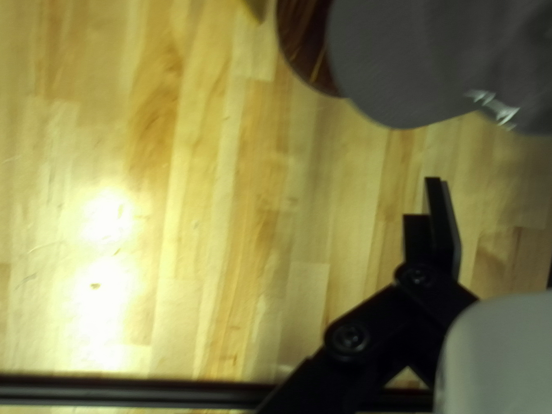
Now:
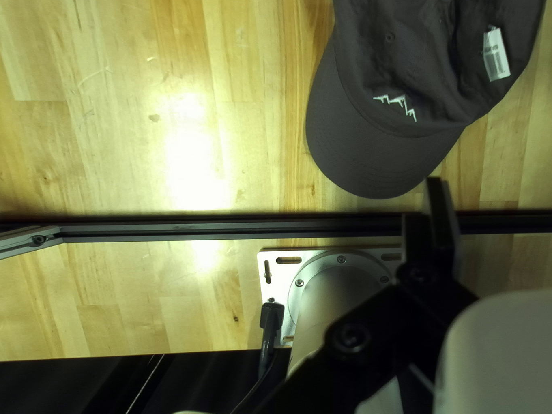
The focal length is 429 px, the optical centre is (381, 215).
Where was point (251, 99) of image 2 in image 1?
[192, 277]
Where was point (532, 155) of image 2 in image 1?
hidden
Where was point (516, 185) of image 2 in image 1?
hidden
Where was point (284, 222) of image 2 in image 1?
[200, 392]
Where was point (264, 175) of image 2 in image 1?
[190, 345]
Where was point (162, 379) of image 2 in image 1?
out of view
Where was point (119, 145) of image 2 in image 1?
[51, 308]
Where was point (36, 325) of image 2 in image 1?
out of view
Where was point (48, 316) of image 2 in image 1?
out of view
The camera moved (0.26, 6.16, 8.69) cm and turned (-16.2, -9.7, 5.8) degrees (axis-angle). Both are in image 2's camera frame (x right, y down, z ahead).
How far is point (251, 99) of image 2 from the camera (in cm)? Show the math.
Match in image 1: (192, 277)
Lens distortion: small
Corrected for the turn = (192, 277) rotated by (16.2, 9.7, -5.8) degrees = (275, 169)
Shift in y = 169 - 99 = 70 px
Pixels from centre = 169 - 215 = -46 px
Depth = (focal length × move down - pixels from centre × move ahead) / shift = (429 × 6.16 - (-46) × 8.69) / 70 = (2642.64 - (-399.74)) / 70 = 3042.38 / 70 = 43.5 cm
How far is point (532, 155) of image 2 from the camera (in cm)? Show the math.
Match in image 1: hidden, so can't triangulate
Depth ≈ 47.5 cm
